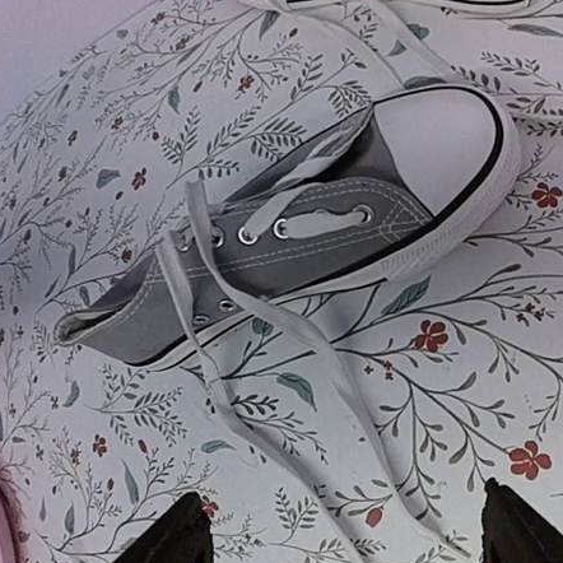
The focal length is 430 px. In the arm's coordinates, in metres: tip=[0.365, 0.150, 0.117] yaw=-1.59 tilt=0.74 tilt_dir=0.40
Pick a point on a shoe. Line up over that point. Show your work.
Shoe: pixel (380, 195)
Where the gripper would land: (426, 450)
Error right in the image ≈ -0.004 m
Error up in the image ≈ 0.106 m
Image right, in the arm's axes = (cos(yaw), sin(yaw)) = (cos(-1.59), sin(-1.59)) = (-0.019, -1.000)
Image up, in the arm's axes = (-sin(yaw), cos(yaw)) = (1.000, -0.019)
Move = error right × image right + error up × image up = -0.004 × (-0.019, -1.000) + 0.106 × (1.000, -0.019) = (0.106, 0.002) m
Target = tip + move = (0.365, 0.150) + (0.106, 0.002) = (0.471, 0.152) m
Length of the move = √(0.106² + 0.002²) = 0.106 m
Lined up before the move (within 0.02 m)? 0.106 ≥ 0.02, so no
